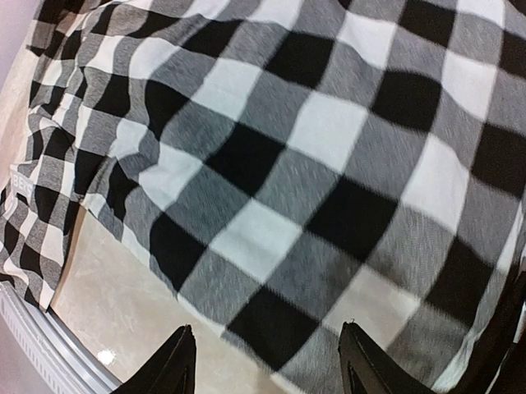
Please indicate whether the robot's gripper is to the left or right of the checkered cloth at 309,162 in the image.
Left.

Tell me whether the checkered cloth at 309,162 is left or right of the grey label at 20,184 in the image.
Right.

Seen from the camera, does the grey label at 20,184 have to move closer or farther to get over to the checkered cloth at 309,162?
Closer.

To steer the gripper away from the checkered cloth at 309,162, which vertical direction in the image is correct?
Down.

